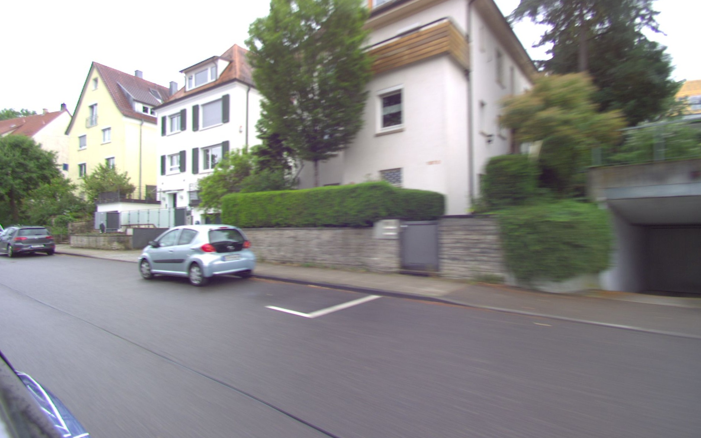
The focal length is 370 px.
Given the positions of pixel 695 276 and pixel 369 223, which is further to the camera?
pixel 695 276

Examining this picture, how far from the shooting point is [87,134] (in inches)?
1442

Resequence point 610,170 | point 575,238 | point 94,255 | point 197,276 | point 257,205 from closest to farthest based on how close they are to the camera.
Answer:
point 575,238 → point 197,276 → point 610,170 → point 257,205 → point 94,255

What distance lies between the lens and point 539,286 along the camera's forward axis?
7.44 m

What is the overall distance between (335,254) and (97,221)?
24.7 meters

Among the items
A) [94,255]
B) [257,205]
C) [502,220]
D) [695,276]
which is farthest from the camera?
[94,255]

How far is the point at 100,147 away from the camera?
35244 millimetres

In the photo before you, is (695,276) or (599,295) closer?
(599,295)

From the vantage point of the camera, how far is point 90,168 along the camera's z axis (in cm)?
3613

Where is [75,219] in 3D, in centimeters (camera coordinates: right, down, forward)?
(-2130, 4, 2843)

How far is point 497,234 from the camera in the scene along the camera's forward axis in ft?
25.8

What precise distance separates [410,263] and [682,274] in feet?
40.0

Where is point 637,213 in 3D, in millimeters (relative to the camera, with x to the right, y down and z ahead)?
(8268, -153, 10814)

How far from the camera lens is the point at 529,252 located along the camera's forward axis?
24.3 feet

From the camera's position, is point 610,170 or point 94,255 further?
point 94,255

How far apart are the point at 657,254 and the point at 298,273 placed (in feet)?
46.9

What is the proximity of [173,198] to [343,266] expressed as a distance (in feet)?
70.1

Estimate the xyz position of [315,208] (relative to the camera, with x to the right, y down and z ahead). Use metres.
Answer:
(-1.06, -0.32, 11.18)

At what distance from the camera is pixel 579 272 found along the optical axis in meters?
7.00

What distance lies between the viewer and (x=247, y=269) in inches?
378

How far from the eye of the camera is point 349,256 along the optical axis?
1047 cm

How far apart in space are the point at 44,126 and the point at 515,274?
59478 millimetres

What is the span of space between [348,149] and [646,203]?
9440 millimetres
